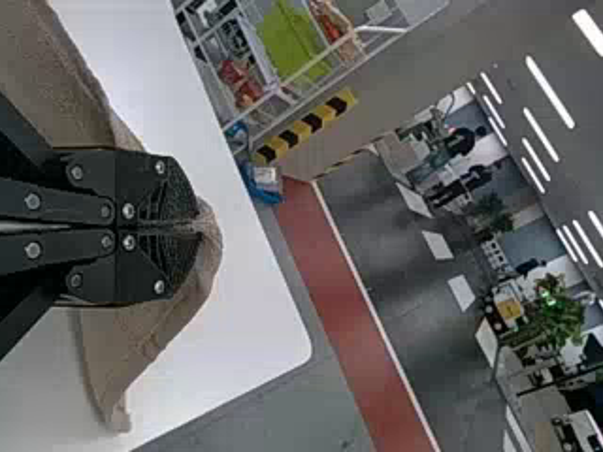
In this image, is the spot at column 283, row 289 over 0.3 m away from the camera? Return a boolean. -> True
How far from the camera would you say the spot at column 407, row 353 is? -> 3.48 m.
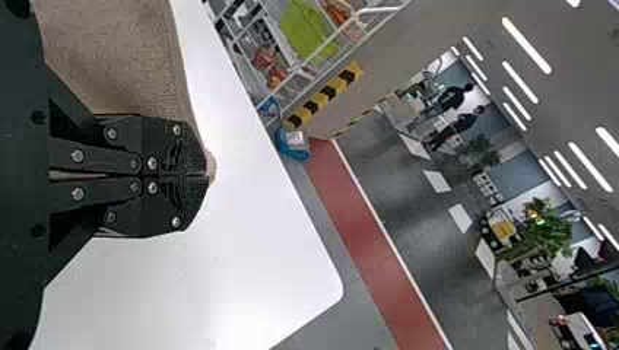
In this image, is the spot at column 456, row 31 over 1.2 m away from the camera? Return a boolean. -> True
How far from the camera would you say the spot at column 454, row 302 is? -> 3.61 m.
